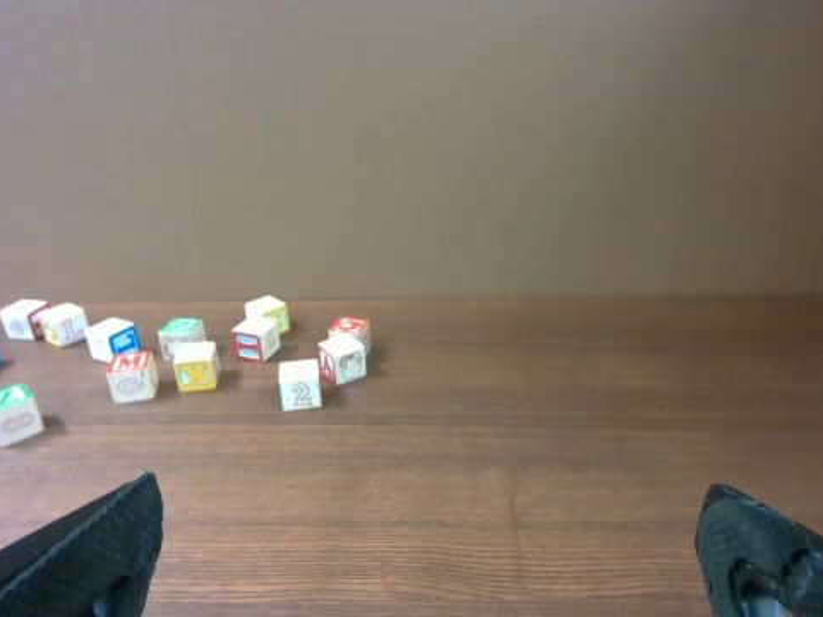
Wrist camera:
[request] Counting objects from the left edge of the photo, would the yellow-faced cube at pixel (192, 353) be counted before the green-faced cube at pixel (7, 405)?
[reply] No.
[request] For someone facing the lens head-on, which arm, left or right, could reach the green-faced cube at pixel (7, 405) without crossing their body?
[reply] Right.
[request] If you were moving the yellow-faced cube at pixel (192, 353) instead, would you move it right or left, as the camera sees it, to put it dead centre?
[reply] Right.
